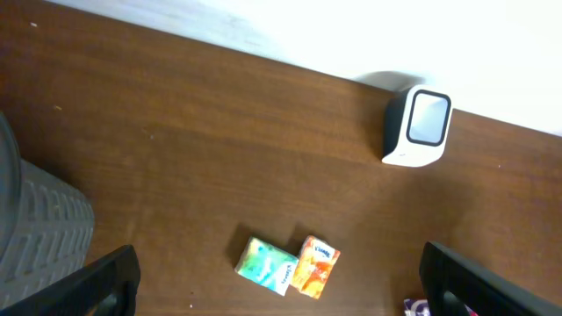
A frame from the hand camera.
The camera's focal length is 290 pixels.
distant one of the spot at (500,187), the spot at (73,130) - The spot at (500,187)
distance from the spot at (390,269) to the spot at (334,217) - 5.2 in
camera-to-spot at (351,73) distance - 19.9 in
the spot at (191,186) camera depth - 16.4 in
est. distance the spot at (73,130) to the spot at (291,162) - 12.4 in
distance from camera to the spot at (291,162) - 18.2 in
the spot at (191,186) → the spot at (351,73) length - 13.0 in
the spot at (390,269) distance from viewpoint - 18.6 in
